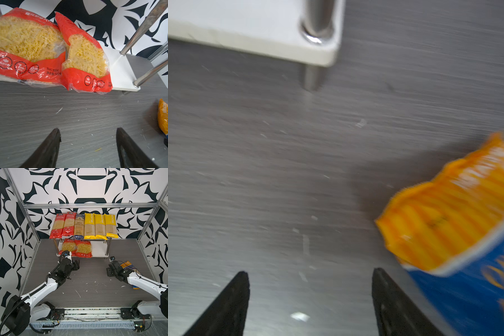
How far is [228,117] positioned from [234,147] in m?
0.031

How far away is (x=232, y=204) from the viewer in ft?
0.549

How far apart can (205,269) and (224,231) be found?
0.033 meters

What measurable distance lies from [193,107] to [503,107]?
358 mm

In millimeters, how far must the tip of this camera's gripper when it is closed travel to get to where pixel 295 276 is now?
86

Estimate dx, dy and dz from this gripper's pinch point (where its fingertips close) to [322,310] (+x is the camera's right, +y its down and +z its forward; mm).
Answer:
(-3, 65, 70)

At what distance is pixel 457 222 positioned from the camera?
15.0 cm

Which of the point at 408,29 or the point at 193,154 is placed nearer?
the point at 193,154

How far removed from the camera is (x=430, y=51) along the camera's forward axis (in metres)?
0.256

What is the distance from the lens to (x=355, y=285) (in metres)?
0.175

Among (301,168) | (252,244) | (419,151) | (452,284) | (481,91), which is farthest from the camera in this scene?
(481,91)

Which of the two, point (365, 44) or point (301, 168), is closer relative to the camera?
point (301, 168)

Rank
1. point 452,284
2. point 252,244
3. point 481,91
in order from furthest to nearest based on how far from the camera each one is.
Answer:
point 481,91, point 252,244, point 452,284

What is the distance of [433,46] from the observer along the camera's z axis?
258 mm

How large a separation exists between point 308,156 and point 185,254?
0.458 ft

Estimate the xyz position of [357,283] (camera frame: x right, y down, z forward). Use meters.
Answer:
(0.019, 0.099, 0.176)

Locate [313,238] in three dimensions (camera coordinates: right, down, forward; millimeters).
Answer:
(-23, 63, 176)

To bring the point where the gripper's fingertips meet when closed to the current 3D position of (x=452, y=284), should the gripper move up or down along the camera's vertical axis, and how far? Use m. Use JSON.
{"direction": "down", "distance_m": 0.022}

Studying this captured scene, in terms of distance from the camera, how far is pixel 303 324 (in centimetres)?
15.9

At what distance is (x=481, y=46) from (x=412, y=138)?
16.7cm

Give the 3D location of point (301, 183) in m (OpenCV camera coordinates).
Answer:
(-0.036, 0.014, 0.185)

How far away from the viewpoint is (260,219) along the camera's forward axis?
0.556 ft

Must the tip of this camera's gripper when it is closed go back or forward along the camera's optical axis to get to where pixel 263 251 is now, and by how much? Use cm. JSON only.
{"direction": "forward", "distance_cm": 7.0}

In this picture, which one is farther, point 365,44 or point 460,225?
point 365,44

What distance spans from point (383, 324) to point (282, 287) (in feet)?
0.358

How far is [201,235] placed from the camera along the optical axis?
15.6 cm

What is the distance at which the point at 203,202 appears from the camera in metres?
0.163
